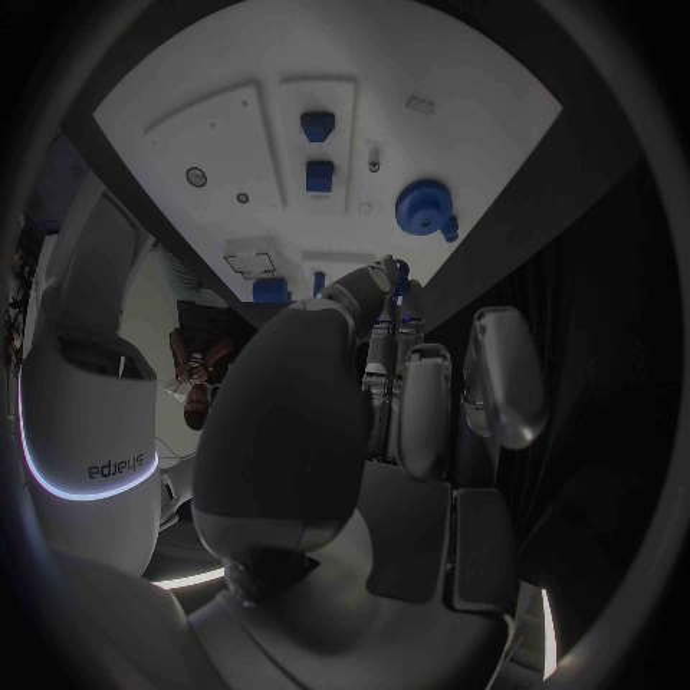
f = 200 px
(1) I need the actual distance from pixel (x=416, y=190) to pixel (x=337, y=157), not the on-screen one. Use centimetres.
Solution: About 7.9 centimetres apart.
(2) Find the depth of pixel (x=416, y=190). Use centimetres.
Solution: That's 15.8 centimetres.
(3) please estimate depth for pixel (x=181, y=315)
Use centimetres.
Solution: About 98.5 centimetres.
(4) Quick one: pixel (x=396, y=134) nearer the lens than pixel (x=201, y=401)? Answer yes or no.
Solution: Yes.
(5) For my depth test, please say which of pixel (x=337, y=157) and pixel (x=220, y=247) is the farther object.
Solution: It would be pixel (x=220, y=247).
(6) What is the true 3D distance from pixel (x=384, y=144) to pixel (x=396, y=134) (centimetres)?
Solution: Approximately 1.3 centimetres.
(7) Depth estimate for pixel (x=384, y=144), please. Use centimetres.
Solution: Roughly 12.9 centimetres.
(8) Could you work out the distance between pixel (x=220, y=247) and pixel (x=181, y=315) (centimetres)?
Solution: It's about 116.3 centimetres.
